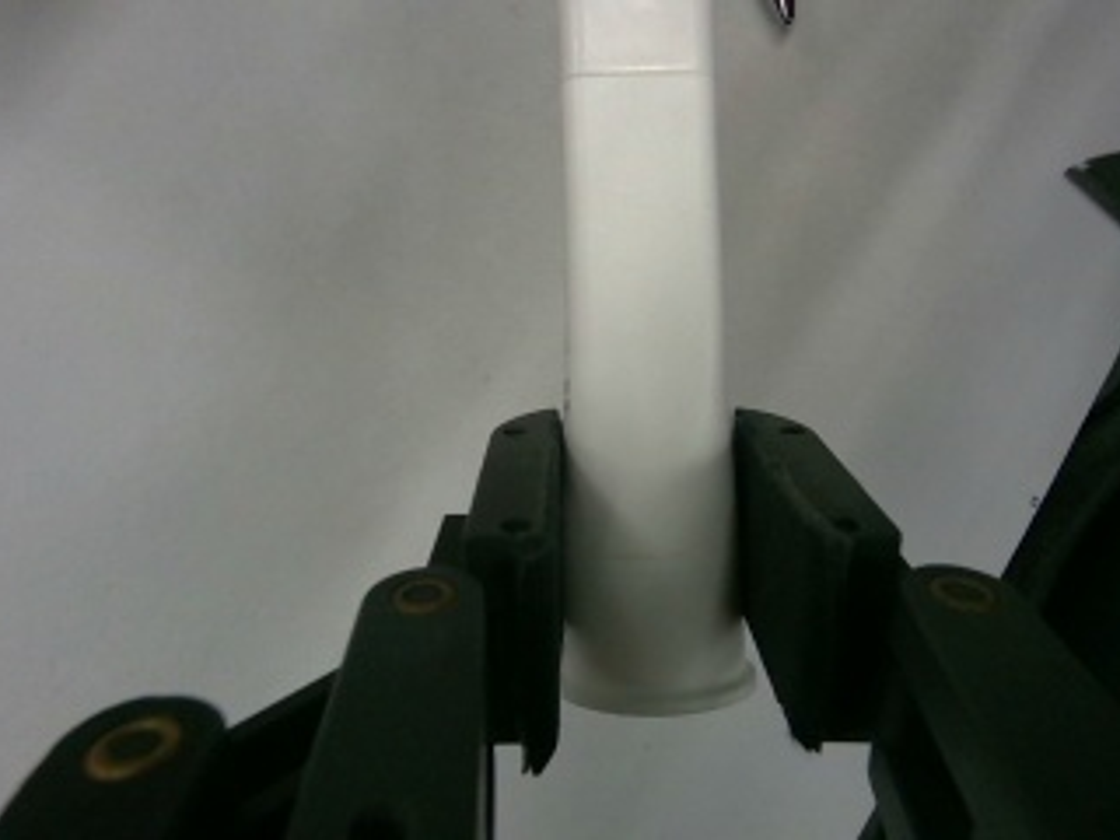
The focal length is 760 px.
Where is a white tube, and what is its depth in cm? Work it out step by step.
Position in the image: (652, 656)
Opposite edges: (572, 357), (719, 357)
Size in pixels = 719 − 572 = 147 px
True size ≈ 1.5 cm
Distance from the camera = focal length × true size / size in pixels = 760 × 1.5 / 147 = 7.8 cm
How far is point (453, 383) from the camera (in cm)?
18.4
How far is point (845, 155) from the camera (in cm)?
20.1
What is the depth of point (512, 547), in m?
0.063
